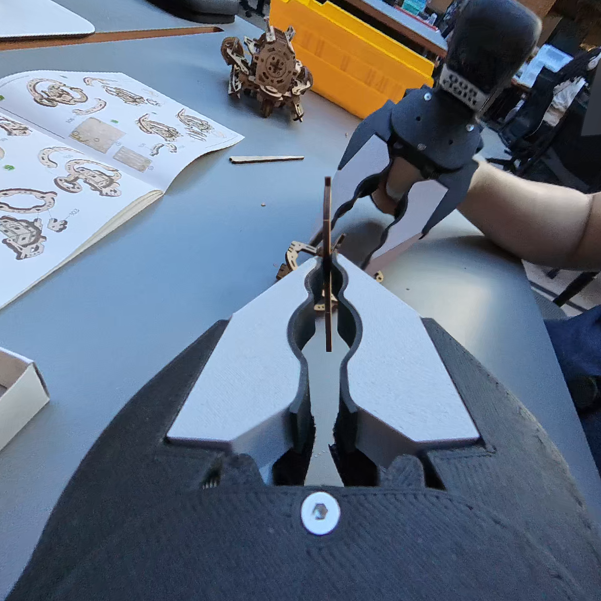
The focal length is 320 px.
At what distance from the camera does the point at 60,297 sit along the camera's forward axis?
179mm

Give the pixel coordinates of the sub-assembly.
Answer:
(296,257)

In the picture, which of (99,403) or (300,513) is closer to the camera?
(300,513)

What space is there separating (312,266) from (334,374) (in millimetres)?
102

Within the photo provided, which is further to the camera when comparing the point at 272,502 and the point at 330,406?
the point at 330,406

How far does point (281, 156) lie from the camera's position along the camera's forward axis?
1.147 ft

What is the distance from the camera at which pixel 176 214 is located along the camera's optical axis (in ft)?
0.807

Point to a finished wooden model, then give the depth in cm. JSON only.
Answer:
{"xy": [267, 72], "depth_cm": 38.3}

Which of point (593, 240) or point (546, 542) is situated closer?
point (546, 542)

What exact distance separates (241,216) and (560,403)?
30.9 cm

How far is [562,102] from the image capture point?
250.8cm

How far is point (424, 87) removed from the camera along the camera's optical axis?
239mm

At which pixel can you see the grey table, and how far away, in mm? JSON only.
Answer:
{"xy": [203, 277], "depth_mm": 218}

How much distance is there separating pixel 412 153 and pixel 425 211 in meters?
0.048

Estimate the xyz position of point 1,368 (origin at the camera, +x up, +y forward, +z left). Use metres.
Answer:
(-0.025, 0.134, 0.111)

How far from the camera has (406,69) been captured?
471 mm

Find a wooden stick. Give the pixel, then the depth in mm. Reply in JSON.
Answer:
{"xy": [265, 159], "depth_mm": 337}

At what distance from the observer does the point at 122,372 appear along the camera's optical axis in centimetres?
16.6

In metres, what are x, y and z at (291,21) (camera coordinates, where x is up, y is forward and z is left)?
(0.431, 0.483, 0.011)

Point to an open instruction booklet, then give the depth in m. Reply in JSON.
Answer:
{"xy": [69, 160], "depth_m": 0.228}

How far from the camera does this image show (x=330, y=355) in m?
0.212

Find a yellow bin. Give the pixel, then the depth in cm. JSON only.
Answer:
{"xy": [345, 56], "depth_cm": 48.8}

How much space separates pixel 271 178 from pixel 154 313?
0.192 metres
